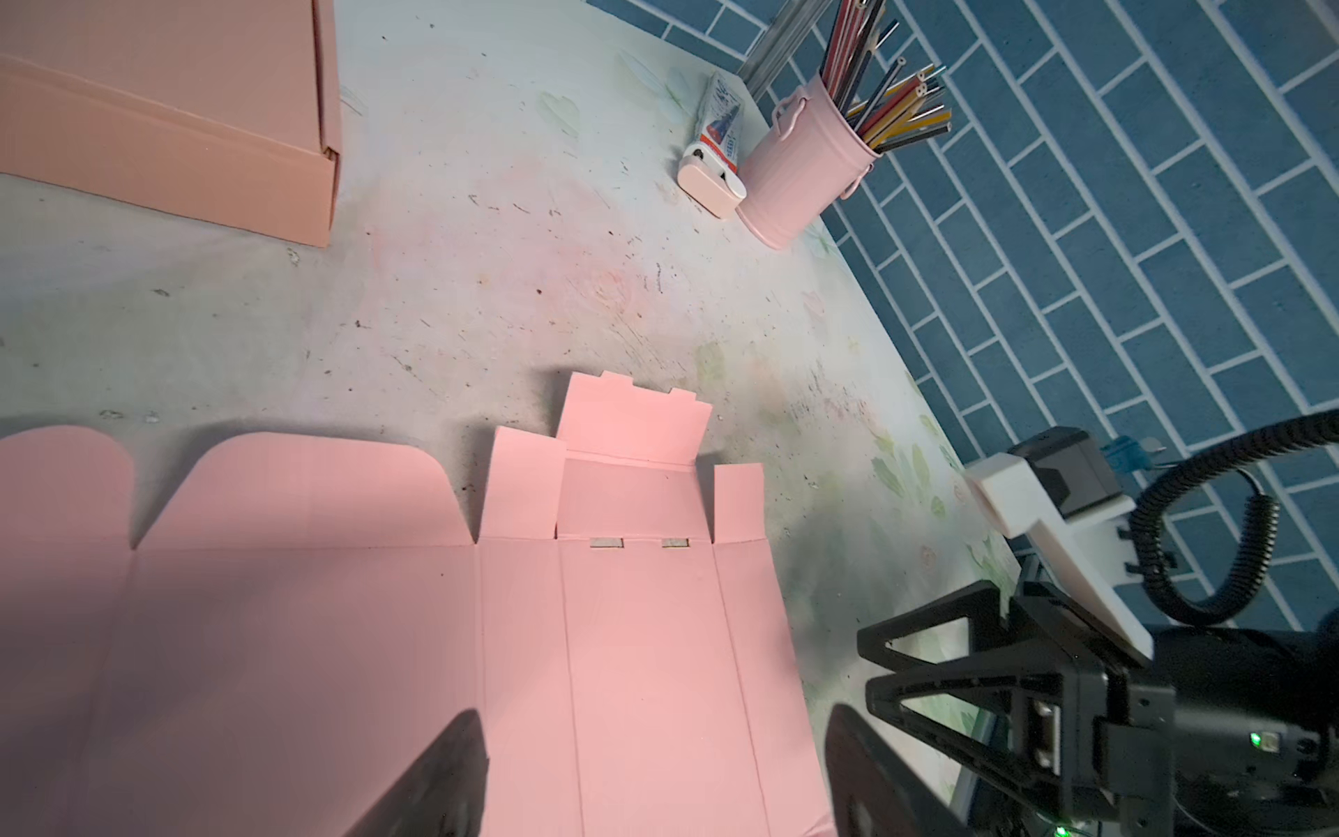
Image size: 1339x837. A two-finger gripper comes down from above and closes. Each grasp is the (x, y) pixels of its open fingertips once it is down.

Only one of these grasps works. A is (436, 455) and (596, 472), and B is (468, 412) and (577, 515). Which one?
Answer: A

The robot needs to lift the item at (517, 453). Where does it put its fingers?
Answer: [[467, 452], [575, 492]]

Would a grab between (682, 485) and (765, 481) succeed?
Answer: Yes

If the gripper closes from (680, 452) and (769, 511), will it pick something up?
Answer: No

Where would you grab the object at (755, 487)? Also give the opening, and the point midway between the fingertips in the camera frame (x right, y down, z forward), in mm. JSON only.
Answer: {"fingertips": [[690, 497], [766, 499]], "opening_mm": 71, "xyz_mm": [52, 25, 307]}

